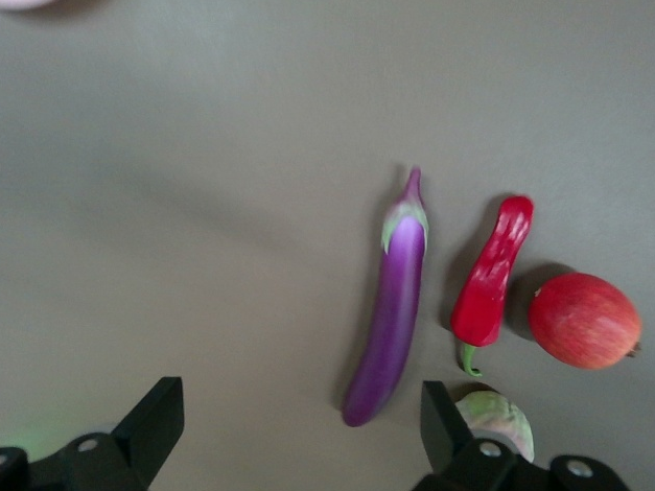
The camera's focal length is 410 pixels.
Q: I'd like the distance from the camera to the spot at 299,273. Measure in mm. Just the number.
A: 385
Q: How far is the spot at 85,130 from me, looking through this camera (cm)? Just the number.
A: 36.8
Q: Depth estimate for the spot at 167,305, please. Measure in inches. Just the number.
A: 15.9
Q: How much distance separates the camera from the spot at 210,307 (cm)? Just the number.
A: 40.1
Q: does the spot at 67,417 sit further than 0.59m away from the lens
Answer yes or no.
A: No.
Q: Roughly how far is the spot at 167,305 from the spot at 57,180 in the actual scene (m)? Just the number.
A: 0.157
